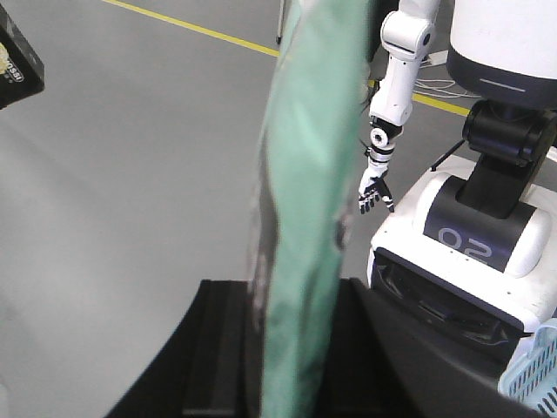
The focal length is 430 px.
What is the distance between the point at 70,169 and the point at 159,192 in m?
0.35

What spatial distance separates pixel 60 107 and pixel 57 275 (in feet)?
3.54

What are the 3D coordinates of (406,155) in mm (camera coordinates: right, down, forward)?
(681, -216, 2293)

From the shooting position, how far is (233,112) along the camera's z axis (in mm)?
2252

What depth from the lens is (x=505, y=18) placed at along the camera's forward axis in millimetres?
721

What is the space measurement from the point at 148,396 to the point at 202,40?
4.05 meters

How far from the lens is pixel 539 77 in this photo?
713 mm

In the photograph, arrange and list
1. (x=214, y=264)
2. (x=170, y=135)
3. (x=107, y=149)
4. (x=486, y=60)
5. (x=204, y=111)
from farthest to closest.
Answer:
(x=204, y=111) → (x=170, y=135) → (x=107, y=149) → (x=214, y=264) → (x=486, y=60)

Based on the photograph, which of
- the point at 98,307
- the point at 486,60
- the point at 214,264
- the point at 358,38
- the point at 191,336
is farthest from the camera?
the point at 98,307

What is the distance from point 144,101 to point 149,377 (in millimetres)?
2475

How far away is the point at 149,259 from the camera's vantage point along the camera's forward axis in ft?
3.98

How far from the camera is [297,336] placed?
0.254 feet

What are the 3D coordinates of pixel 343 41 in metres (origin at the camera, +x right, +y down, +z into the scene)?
(0.010, -0.024, 0.066)

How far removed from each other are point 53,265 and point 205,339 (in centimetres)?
172.7

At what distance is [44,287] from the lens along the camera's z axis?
4.948 ft

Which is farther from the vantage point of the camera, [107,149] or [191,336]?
[107,149]

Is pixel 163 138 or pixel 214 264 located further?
pixel 163 138

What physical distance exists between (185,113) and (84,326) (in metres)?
1.11

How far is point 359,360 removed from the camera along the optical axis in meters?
0.09

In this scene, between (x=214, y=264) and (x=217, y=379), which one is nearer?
(x=217, y=379)

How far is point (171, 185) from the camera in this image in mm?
1091

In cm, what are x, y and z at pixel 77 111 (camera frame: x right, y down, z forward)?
(-100.2, -42.1, 215.8)

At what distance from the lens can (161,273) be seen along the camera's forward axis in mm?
1219
